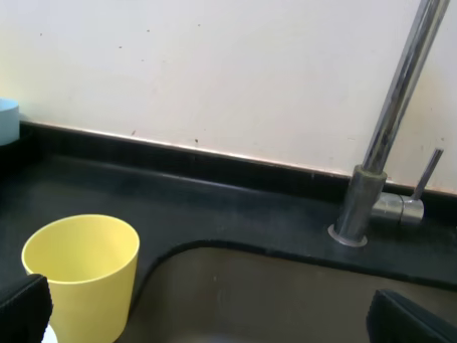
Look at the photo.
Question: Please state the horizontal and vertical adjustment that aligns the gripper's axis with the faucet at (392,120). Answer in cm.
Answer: right: 19.1 centimeters, down: 3.0 centimeters

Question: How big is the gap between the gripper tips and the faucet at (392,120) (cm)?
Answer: 33.8 centimeters

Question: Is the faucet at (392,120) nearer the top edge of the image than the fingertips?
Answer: yes

